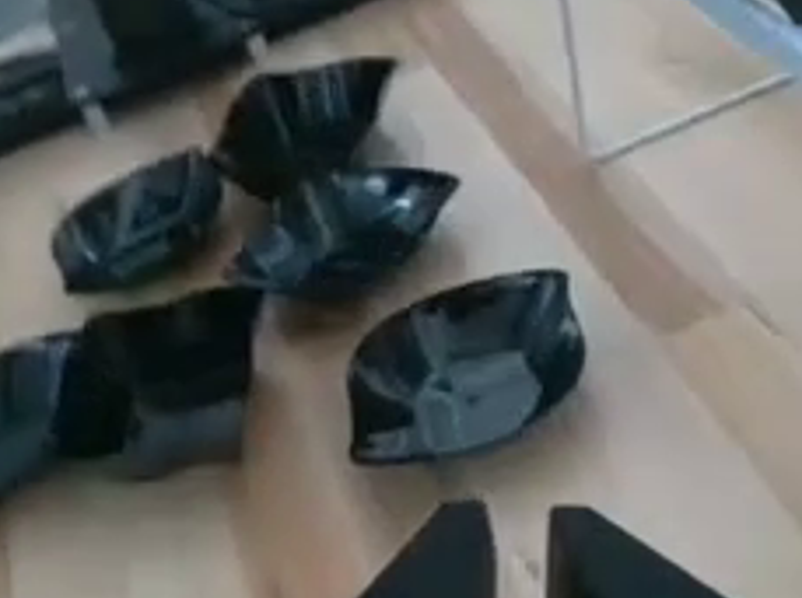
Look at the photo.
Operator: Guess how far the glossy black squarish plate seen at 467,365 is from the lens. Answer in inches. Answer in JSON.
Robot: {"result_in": 16.6}
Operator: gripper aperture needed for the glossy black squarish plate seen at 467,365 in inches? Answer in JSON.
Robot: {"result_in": 3.5}
